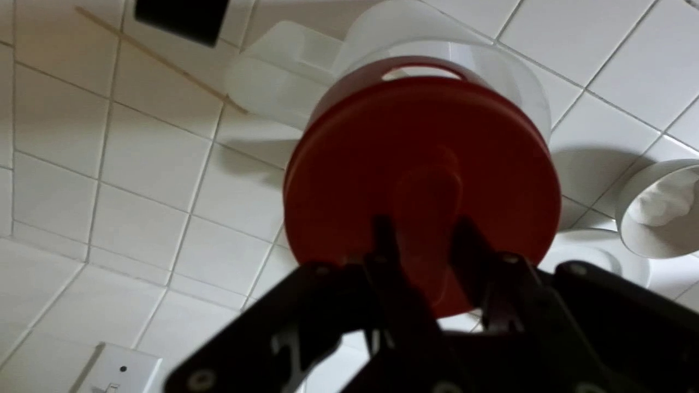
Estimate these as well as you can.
For this image, is pixel (115,98) less than 80 cm away from the camera?
=> yes
Determine whether pixel (462,210) is located at a distance greater than 10 cm from the camera.
=> yes
what is distance of pixel (88,230) to the camera
Use centimeters. A rough figure will do. Number only.
=> 53
Distance from pixel (88,230) to pixel (223,64)? Use centimeters. A rough figure will do. Number only.
=> 31
Depth of pixel (675,279) from the viewer? Use centimeters. A rough figure will do. Number only.
=> 56
Find the distance between pixel (223,64) and the camera. Use centimeters. A rough figure will do. Number only.
=> 41
Estimate the camera's range to pixel (56,58). Use centimeters. A rough figure will do. Number only.
=> 41
